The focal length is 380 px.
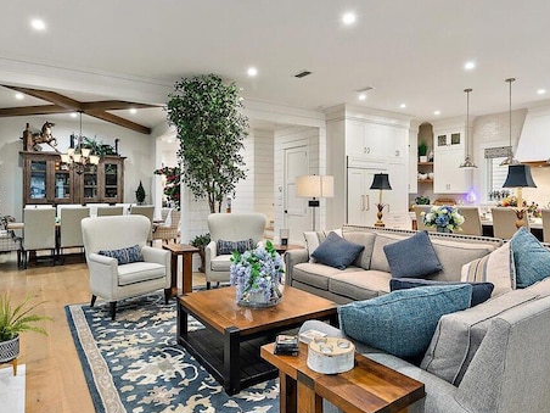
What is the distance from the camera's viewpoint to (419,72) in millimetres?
5106

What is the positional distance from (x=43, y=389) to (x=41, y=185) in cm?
719

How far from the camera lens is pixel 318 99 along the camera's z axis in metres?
6.49

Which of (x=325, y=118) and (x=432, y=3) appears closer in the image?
(x=432, y=3)

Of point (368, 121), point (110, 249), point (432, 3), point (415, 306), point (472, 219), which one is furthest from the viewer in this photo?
point (368, 121)

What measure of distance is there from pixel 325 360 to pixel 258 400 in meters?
1.15

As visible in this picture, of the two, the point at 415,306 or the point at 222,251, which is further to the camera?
the point at 222,251

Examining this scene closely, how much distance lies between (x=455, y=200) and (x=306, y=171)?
11.2 feet

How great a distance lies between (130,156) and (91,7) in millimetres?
6586

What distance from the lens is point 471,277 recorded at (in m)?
2.49

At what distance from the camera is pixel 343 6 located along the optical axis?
10.9 feet

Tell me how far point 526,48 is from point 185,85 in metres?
4.08

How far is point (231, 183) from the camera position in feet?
18.3

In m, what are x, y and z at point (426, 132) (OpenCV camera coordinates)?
(3.61, -1.77, 9.13)

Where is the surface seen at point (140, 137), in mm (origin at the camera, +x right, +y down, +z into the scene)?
(-3474, -1787, 9732)

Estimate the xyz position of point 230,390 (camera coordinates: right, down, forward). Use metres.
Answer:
(-0.27, 1.11, 2.27)

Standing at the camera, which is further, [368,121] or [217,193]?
[368,121]

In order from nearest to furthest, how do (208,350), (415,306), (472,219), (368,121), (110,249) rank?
(415,306), (208,350), (110,249), (472,219), (368,121)

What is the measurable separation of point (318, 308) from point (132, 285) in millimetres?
1943

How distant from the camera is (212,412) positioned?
211 centimetres

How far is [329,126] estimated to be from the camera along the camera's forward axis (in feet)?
23.9

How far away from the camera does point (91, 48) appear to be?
13.8 feet

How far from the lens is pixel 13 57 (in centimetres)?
442
